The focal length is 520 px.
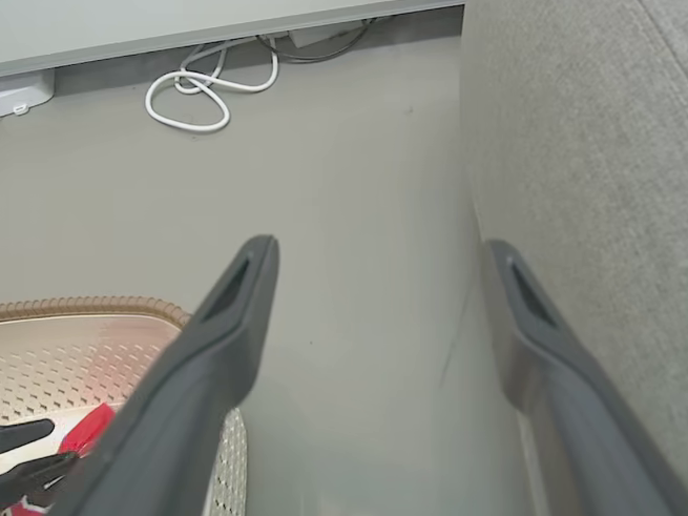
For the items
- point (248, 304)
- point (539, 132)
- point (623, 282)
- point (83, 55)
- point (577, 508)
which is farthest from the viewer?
point (83, 55)

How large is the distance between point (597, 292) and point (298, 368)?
0.347 m

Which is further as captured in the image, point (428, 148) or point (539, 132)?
point (428, 148)

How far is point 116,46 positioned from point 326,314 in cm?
48.6

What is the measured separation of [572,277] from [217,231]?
46.0 cm

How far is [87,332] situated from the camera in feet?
1.243

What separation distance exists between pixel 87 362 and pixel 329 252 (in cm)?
24.1

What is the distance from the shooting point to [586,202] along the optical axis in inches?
6.98

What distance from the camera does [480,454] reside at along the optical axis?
41.3 cm

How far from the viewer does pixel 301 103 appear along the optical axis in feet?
2.239

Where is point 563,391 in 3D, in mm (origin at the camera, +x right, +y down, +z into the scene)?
(30, 19, 70)

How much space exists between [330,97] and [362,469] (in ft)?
1.534

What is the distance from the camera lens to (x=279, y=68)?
731 mm

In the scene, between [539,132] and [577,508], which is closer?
[577,508]

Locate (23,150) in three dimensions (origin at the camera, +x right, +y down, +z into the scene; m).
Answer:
(-0.438, -0.147, 0.715)

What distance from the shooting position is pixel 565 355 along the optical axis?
0.244 ft

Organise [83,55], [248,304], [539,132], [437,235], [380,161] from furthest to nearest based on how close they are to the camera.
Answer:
[83,55] → [380,161] → [437,235] → [539,132] → [248,304]

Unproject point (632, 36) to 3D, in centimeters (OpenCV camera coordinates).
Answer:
(10.3, -7.9, 16.9)

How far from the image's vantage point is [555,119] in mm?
204

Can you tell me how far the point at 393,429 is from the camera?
0.435m

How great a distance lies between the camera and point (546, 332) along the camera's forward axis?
7.9cm

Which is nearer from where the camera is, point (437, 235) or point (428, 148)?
point (437, 235)

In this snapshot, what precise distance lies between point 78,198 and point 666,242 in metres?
0.662
